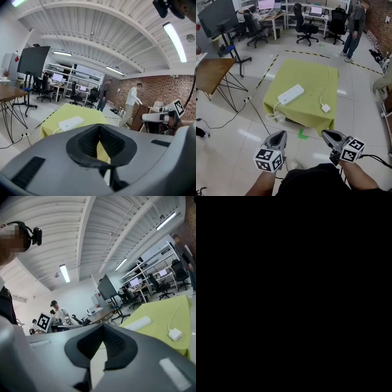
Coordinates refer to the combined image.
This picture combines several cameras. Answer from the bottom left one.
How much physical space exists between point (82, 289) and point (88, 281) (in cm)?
69.4

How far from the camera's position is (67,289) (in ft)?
10.676

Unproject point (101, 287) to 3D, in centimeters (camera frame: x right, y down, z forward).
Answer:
(13.3, -24.8, 238.9)

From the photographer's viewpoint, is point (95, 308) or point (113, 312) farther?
point (113, 312)

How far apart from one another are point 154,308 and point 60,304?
3.620 meters

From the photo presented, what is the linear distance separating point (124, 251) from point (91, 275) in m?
2.435

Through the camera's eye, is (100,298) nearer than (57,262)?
No

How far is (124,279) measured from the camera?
4.639 m

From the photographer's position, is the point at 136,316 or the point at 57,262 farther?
the point at 57,262

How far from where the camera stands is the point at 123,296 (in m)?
3.163

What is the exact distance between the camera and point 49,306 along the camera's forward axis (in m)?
2.733

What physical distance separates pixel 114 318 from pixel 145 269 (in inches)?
117.89

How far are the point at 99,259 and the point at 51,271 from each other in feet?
7.298

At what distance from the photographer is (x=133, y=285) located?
122.80 inches

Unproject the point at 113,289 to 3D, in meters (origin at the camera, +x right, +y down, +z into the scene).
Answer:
(0.453, -0.119, 1.646)

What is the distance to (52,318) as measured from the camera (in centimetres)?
19.5

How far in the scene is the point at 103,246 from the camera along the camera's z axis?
2.017 meters

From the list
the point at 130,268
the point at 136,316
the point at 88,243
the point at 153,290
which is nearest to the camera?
the point at 136,316

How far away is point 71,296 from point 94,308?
1596 millimetres

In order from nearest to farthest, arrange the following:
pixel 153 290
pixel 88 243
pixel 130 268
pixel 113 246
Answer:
pixel 88 243
pixel 113 246
pixel 153 290
pixel 130 268

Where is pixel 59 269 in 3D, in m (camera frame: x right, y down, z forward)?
(-1.587, -0.968, 2.156)

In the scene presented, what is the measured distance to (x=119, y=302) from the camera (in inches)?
155.67

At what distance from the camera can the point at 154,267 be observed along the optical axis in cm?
290.3
